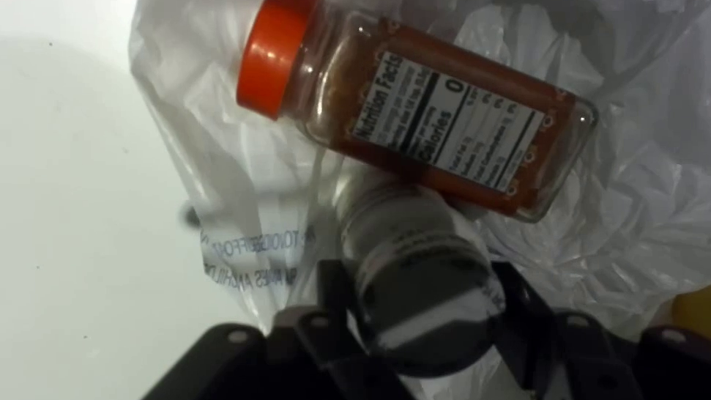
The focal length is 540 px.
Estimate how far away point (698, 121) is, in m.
0.187
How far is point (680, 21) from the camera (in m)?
0.174
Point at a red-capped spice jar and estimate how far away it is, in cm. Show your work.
Location: (399, 99)
Edge pixels: (249, 37), (569, 169)
Size in the image = √((569 - 249)² + (169 - 37)²) = 346 px
True size ≈ 10.5 cm
Distance from the camera = focal length × true size / size in the image = 540 × 10.5 / 346 = 16.4 cm
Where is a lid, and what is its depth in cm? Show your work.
Location: (291, 0)
Edge pixels: (249, 36), (297, 54)
Size in the image = √((297 - 249)² + (54 - 36)²) = 51 px
True size ≈ 1.5 cm
Distance from the camera = focal length × true size / size in the image = 540 × 1.5 / 51 = 15.9 cm
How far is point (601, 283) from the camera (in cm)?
21.6
